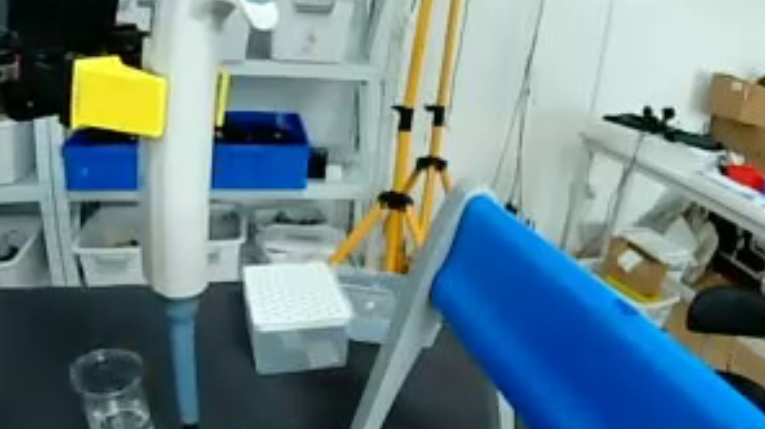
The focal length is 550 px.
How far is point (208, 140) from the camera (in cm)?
18.6
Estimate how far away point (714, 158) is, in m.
1.977
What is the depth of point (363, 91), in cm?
218.2
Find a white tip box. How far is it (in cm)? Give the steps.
Location: (295, 313)
Edge pixels: (246, 317), (352, 317)
Size in pixels = 352 - 246 = 106 px
Real size ≈ 11.1 cm
Distance from the camera = focal length · real size / size in pixels = 550 · 11.1 / 106 = 57.6 cm
